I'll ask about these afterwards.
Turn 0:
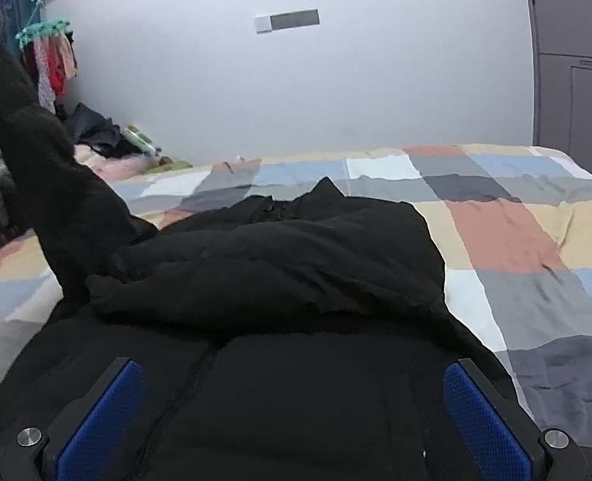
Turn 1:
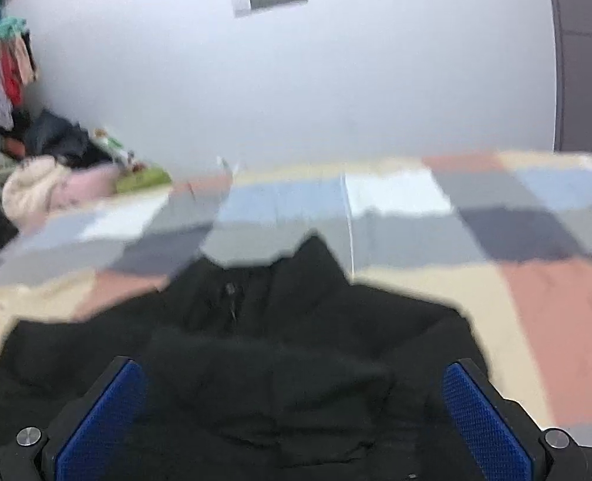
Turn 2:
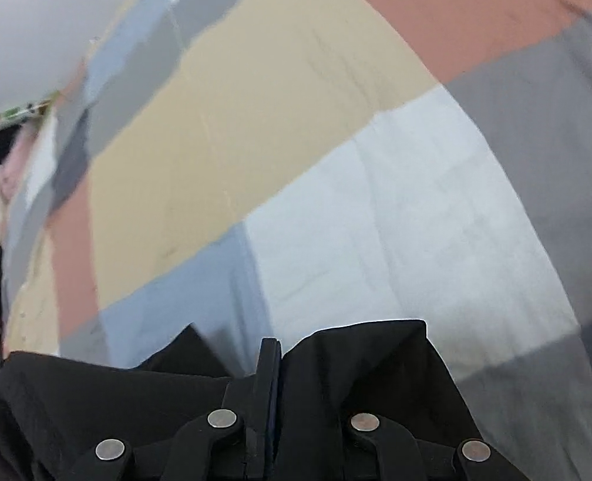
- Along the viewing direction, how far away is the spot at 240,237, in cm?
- roughly 26.2 cm
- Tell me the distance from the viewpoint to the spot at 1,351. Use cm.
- roughly 151.8 cm
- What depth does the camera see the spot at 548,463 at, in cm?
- roughly 11.8 cm
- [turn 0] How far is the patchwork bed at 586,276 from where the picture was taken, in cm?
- roughly 41.1 cm
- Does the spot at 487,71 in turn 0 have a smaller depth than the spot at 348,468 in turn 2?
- no
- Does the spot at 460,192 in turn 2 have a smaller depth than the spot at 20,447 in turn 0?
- no
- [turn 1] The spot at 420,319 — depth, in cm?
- roughly 30.3 cm
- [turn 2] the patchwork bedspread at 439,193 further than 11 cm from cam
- yes
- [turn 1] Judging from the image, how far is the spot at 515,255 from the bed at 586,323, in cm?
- roughly 14.9 cm
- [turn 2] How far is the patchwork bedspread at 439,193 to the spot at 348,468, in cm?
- roughly 14.9 cm
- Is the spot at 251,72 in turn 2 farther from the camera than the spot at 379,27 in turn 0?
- no
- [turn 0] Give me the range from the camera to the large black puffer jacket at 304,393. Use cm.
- roughly 28.7 cm
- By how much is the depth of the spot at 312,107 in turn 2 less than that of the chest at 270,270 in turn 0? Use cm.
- 13.7 cm
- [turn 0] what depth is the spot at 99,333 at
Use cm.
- roughly 39.3 cm
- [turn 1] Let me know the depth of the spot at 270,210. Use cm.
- roughly 68.2 cm
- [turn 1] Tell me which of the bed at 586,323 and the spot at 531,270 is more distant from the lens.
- the spot at 531,270
